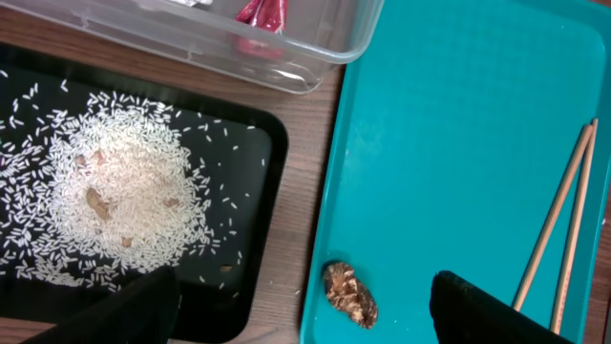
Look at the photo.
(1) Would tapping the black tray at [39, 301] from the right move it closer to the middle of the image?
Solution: No
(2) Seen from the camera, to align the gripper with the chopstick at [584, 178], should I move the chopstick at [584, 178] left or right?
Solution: Left
